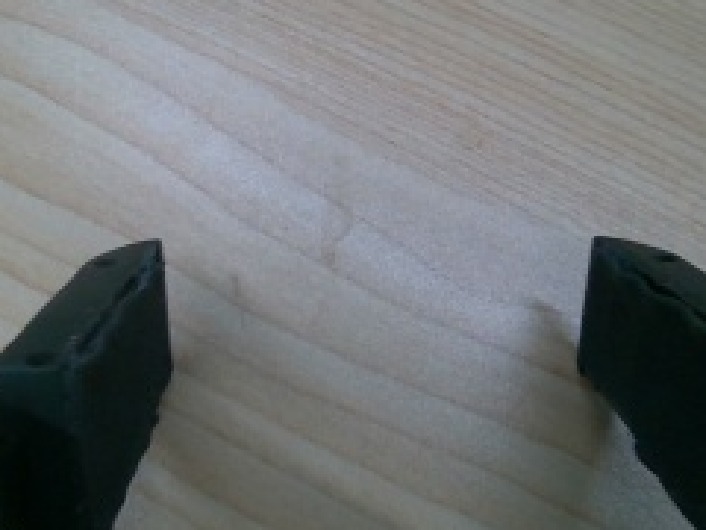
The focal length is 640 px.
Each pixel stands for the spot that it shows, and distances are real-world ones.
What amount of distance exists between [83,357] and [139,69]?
0.272ft

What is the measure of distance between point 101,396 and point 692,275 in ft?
0.228

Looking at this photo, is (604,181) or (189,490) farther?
(604,181)

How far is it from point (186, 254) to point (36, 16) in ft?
0.221

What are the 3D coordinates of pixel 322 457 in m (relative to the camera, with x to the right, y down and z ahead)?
(-0.005, 0.030, 0.100)

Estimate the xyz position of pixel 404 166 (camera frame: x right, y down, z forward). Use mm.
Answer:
(10, -19, 121)

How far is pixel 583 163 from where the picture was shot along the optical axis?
0.123 meters

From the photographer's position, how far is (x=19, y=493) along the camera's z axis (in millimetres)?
62

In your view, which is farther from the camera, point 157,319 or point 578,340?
point 578,340

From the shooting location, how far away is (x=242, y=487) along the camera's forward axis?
0.322 ft

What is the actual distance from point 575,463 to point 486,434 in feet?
0.046

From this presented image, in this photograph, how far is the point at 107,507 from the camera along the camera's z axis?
2.69 inches

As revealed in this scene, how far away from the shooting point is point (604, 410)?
106 mm

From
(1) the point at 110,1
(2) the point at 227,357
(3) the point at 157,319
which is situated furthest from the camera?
(1) the point at 110,1

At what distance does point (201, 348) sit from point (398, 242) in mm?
39

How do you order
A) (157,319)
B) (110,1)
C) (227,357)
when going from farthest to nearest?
(110,1), (227,357), (157,319)

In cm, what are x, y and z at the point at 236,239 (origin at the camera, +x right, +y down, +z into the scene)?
(-2.1, -0.5, 11.4)

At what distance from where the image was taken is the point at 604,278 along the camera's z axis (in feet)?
0.281

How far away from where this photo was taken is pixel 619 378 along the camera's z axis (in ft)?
0.276

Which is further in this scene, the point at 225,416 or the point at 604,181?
the point at 604,181

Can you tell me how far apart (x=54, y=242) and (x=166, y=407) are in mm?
37

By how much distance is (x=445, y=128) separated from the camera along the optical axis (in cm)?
12.5

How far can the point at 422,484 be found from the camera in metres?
0.100
